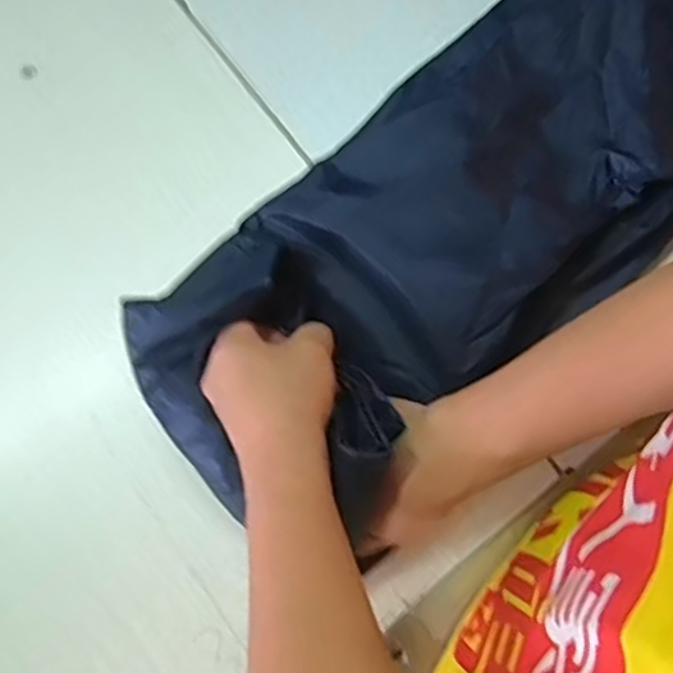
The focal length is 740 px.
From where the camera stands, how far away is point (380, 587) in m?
0.479

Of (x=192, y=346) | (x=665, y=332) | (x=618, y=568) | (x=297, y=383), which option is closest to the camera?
(x=618, y=568)

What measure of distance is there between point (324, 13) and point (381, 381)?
0.298 metres

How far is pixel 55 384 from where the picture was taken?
0.516 metres

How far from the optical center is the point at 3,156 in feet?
1.808

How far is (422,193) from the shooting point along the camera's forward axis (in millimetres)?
457

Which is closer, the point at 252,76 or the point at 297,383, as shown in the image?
the point at 297,383

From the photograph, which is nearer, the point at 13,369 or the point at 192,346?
the point at 192,346

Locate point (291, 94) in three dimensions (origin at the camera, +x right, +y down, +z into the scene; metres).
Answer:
(-0.033, -0.183, 0.551)

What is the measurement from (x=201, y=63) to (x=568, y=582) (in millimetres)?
455

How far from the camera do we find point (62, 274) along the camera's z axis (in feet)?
1.733

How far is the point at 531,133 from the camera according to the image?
0.466 m

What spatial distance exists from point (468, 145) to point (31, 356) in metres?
0.320

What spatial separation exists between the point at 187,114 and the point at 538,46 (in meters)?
0.261

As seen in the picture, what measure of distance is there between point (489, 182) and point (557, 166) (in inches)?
2.01

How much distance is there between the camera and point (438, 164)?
45.9 centimetres

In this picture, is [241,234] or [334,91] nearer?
[241,234]

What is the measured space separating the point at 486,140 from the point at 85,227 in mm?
285

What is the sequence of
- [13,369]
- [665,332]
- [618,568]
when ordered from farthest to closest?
1. [13,369]
2. [665,332]
3. [618,568]

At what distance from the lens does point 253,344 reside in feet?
1.438

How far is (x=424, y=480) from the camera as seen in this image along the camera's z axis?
407mm

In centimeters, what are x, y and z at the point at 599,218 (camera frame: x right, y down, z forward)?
(17.2, -7.7, 45.9)

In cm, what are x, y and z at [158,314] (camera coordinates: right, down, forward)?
(-10.5, -1.5, 46.4)
